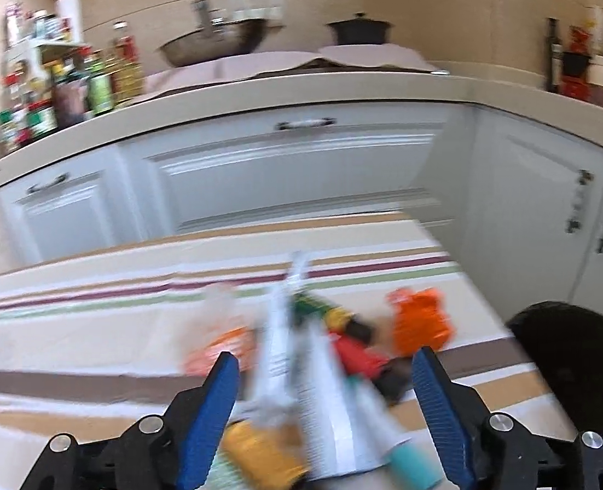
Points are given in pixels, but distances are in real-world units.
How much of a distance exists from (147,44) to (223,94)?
2.277 feet

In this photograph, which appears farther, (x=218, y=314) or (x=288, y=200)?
(x=288, y=200)

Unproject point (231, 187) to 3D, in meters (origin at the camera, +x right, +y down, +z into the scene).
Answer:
(-0.151, -0.124, 0.705)

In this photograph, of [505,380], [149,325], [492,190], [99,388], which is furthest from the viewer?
[492,190]

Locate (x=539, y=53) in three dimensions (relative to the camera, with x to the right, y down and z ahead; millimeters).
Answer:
(663, -576, 667)

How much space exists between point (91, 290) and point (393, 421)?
34.7cm

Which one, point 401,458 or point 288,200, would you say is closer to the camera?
point 401,458

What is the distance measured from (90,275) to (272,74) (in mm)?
513

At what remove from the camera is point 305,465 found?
0.485ft

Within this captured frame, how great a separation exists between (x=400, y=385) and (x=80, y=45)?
122.1 centimetres

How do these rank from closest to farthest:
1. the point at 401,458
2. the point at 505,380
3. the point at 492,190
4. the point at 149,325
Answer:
the point at 401,458 → the point at 505,380 → the point at 149,325 → the point at 492,190

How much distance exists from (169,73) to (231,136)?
0.984 ft

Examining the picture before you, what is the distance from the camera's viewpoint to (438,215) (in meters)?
0.825

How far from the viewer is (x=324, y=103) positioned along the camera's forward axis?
64.0cm

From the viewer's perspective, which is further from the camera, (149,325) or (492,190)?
(492,190)

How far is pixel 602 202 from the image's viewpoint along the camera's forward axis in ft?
1.243

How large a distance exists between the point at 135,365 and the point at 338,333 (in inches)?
6.53

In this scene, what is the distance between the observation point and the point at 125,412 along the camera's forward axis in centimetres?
19.5

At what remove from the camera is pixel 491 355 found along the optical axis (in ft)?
0.685

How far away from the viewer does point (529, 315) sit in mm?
323

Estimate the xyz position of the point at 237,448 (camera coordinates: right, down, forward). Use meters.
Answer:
(-0.036, 0.107, 0.154)

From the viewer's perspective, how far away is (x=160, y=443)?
67 millimetres

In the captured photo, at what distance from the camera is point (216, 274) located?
34.1 centimetres
